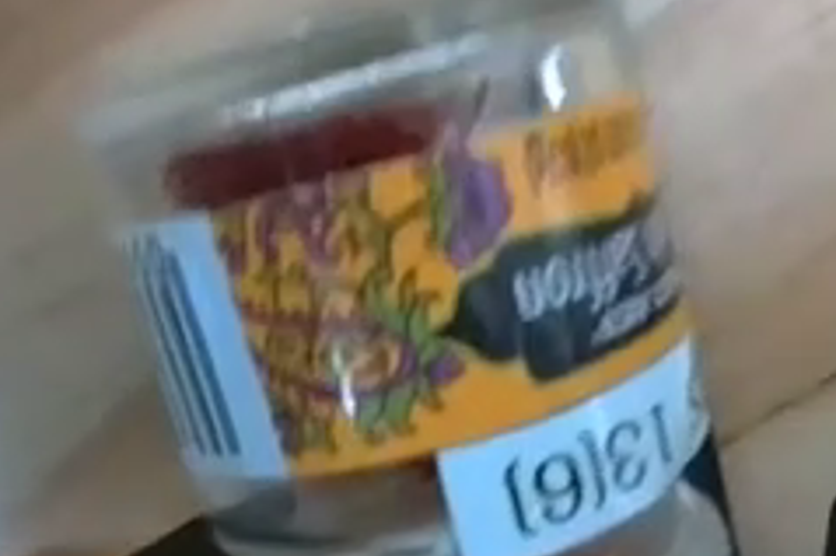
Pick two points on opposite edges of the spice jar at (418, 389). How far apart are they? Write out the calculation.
Physical span ≈ 3.6 cm
Edges: (187, 457), (684, 313)
Span in pixels = √((684 − 187)² + (457 − 313)²) = 517 px
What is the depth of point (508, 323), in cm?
7.0
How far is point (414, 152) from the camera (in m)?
0.069
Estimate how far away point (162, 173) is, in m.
0.073
